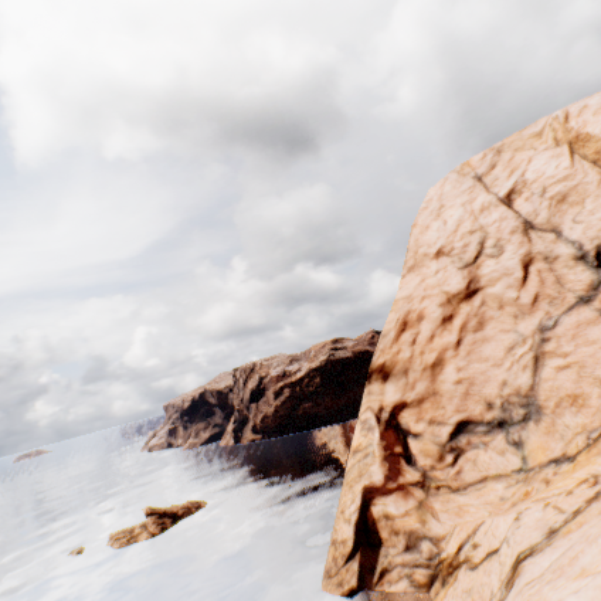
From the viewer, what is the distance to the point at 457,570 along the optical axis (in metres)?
23.3

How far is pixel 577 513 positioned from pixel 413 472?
49.4ft

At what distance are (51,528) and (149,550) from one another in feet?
100

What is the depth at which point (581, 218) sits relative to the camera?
29.7 m

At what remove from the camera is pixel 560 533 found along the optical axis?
18.1 metres

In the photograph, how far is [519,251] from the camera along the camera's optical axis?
1326 inches

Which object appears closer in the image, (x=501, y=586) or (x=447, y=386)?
(x=501, y=586)

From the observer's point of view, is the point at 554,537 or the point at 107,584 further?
the point at 107,584

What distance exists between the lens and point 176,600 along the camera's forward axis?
33.1 m

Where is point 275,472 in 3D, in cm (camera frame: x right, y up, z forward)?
(-283, -2201, 6232)

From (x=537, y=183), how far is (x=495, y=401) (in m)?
17.2

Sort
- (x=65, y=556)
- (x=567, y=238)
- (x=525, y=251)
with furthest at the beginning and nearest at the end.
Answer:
(x=65, y=556), (x=525, y=251), (x=567, y=238)

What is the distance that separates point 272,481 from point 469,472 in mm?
32161

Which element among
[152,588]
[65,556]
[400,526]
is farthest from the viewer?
[65,556]

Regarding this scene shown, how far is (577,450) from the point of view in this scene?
25657 mm

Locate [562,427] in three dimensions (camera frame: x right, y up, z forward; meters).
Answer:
(16.05, -7.61, 27.39)

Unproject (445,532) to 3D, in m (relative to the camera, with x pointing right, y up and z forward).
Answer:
(8.33, -12.87, 26.47)

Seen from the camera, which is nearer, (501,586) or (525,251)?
(501,586)

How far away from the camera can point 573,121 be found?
30354 millimetres

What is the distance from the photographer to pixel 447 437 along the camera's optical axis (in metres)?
33.7

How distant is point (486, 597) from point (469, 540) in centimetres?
408

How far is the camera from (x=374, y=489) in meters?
29.9

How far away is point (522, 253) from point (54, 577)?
49421mm
